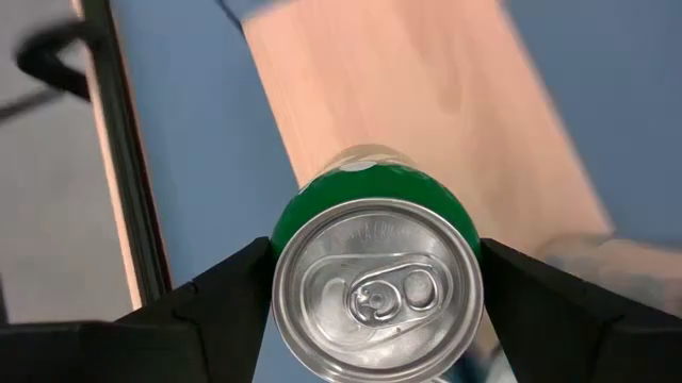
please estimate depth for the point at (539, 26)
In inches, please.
11.5
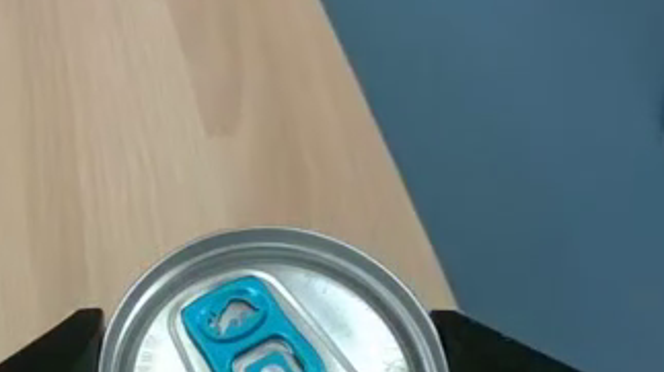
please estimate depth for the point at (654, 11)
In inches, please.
15.5
